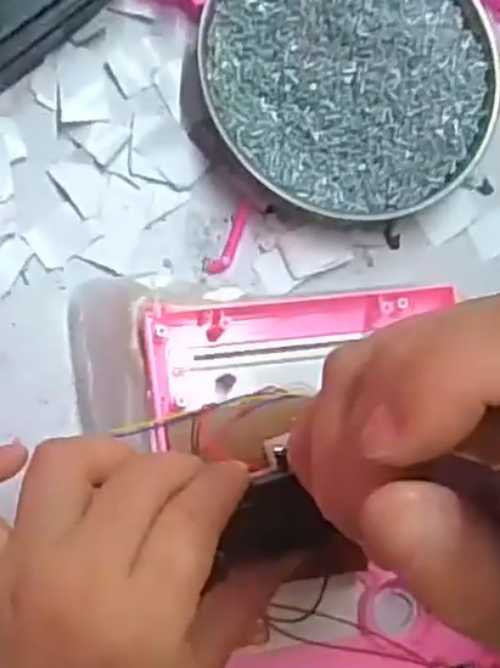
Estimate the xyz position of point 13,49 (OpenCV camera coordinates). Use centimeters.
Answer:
(-9.7, -11.5, 33.4)

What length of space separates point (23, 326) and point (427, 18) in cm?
22.5

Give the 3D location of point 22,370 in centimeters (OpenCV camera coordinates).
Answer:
(-9.8, 1.6, 33.8)

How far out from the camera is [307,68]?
14.68 inches

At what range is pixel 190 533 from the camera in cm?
24.1

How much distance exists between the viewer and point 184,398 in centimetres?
31.5

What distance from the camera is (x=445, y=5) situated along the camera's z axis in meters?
0.39

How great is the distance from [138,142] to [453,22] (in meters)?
0.15

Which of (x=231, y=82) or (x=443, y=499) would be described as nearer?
(x=443, y=499)

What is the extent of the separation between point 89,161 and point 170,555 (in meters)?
0.19

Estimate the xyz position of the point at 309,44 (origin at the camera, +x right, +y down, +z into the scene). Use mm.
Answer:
(25, -127, 372)

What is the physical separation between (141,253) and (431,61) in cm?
15.3

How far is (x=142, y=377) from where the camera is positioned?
312 mm

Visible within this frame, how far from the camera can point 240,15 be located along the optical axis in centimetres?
36.9

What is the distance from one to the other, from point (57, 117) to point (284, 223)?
0.11 metres

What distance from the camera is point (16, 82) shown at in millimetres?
359

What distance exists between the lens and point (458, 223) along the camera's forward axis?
396 mm

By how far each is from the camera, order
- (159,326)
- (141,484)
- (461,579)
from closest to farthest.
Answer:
(461,579) < (141,484) < (159,326)

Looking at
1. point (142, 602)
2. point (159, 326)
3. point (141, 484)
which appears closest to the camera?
point (142, 602)

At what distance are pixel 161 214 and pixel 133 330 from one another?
6.9cm

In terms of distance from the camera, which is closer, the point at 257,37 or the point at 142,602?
the point at 142,602

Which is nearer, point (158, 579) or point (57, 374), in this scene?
point (158, 579)

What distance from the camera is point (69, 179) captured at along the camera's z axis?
1.165ft
